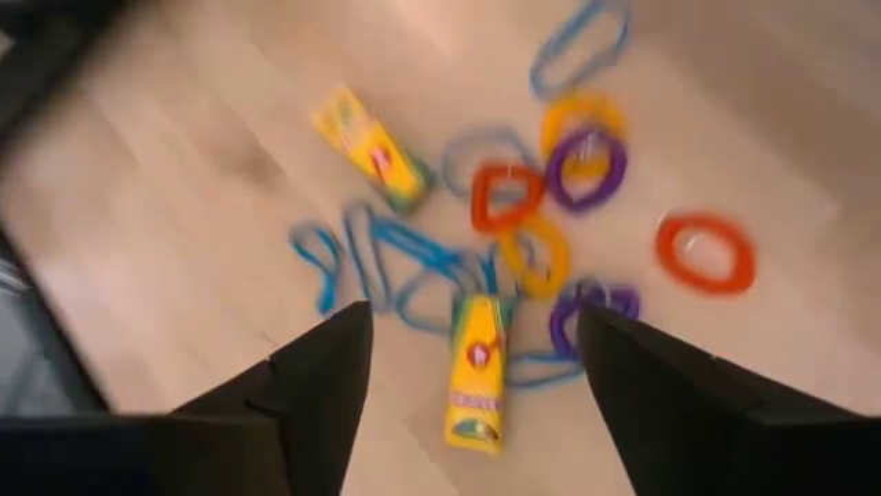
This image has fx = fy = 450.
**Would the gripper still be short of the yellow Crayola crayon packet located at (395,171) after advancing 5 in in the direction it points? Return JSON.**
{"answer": true}

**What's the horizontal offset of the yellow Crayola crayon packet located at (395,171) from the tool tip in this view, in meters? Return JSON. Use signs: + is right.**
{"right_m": -0.041}

